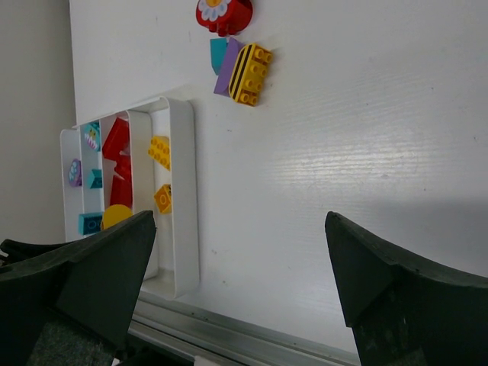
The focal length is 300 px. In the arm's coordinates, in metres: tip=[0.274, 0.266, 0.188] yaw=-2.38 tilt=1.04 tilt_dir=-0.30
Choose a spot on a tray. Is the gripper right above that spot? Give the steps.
Tray: pixel (182, 191)
Going straight down, the gripper lands at: (362, 199)
Gap right in the picture ≈ -0.220 m
Gap up in the picture ≈ 0.003 m
Picture right, in the arm's axes = (cos(yaw), sin(yaw)) = (cos(-2.38), sin(-2.38)) = (-0.724, -0.690)
Picture up, in the arm's axes = (-sin(yaw), cos(yaw)) = (0.690, -0.724)
Move = gap right * picture right + gap up * picture up = -0.220 * (-0.724, -0.690) + 0.003 * (0.690, -0.724) = (0.161, 0.150) m
Target = tip + move = (0.274, 0.266) + (0.161, 0.150) = (0.435, 0.416) m
Distance to move = sqrt(0.161^2 + 0.150^2) = 0.220 m
Lined up (within 0.02 m)? 0.220 >= 0.02, so no
